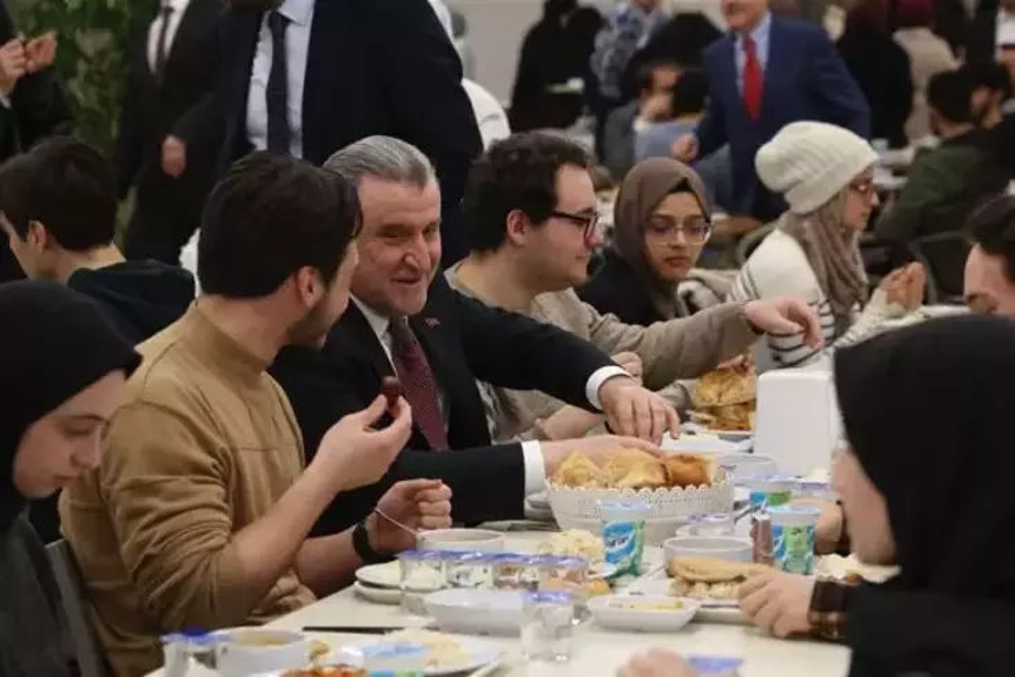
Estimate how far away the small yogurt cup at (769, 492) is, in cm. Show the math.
Endpoints: (748, 496), (793, 488)
Physical size ≈ 7.4 cm
Size in the image = √((793 - 748)² + (496 - 488)²) = 46 px
Focal length ≈ 3190 px
Distance = focal length × physical size / size in the image = 3190 × 7.4 / 46 = 513.2 cm
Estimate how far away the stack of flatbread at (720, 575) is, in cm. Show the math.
Endpoints: (672, 560), (759, 568)
Physical size ≈ 12.8 cm
Size in the image = √((759 - 672)² + (568 - 560)²) = 87 px
Distance = focal length × physical size / size in the image = 3190 × 12.8 / 87 = 469.3 cm
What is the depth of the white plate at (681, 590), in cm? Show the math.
Endpoints: (622, 592), (738, 598)
Physical size ≈ 17.4 cm
Size in the image = √((738 - 622)² + (598 - 592)²) = 116 px
Distance = focal length × physical size / size in the image = 3190 × 17.4 / 116 = 478.5 cm
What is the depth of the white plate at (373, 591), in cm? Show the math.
Endpoints: (352, 590), (401, 598)
Physical size ≈ 7.4 cm
Size in the image = √((401 - 352)² + (598 - 590)²) = 50 px
Distance = focal length × physical size / size in the image = 3190 × 7.4 / 50 = 472.1 cm
